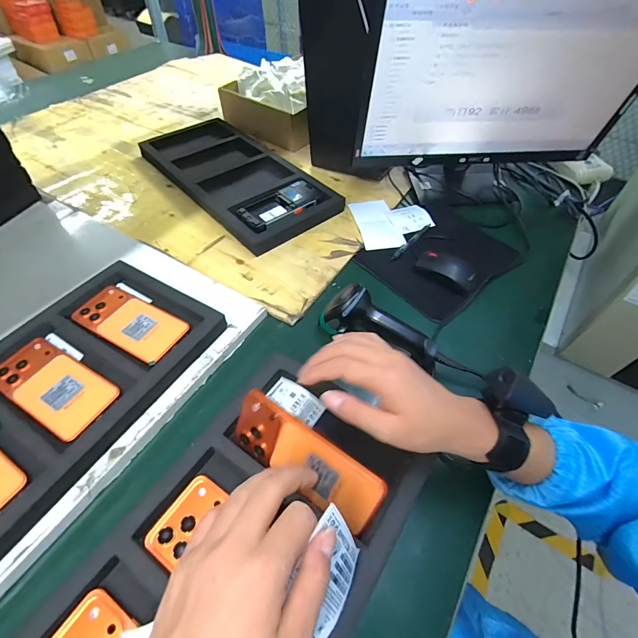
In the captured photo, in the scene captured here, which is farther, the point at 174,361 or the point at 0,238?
the point at 0,238

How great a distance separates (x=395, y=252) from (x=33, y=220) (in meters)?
0.68

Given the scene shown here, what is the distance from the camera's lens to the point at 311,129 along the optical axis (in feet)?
2.49

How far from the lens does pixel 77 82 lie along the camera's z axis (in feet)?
3.88

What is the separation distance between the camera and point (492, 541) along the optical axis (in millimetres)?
1011

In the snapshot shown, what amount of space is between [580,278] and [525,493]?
2.101 feet

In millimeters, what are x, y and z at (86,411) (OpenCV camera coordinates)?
(-273, 108, 412)

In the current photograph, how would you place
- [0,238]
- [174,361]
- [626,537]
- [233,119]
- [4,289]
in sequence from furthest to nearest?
[233,119]
[0,238]
[4,289]
[174,361]
[626,537]

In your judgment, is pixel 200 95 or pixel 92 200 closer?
pixel 92 200

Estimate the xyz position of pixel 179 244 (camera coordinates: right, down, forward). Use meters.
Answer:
(-0.258, -0.138, 0.652)

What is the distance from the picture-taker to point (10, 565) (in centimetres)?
33.8

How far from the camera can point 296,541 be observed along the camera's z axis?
0.697 ft

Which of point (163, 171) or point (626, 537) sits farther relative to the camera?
point (163, 171)

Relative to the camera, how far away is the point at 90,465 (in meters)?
0.38

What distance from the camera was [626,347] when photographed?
600 mm

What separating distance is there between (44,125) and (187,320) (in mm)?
858

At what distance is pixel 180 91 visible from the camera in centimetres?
110.2

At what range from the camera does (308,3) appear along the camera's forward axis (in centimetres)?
60.8

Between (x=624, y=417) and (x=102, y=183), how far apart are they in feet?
4.04

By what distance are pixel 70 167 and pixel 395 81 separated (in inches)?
29.08

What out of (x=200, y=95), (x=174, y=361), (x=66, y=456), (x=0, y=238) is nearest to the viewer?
(x=66, y=456)

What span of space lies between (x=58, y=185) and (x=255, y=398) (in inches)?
29.01

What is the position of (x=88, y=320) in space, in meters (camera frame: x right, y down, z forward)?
(-0.324, 0.002, 0.493)
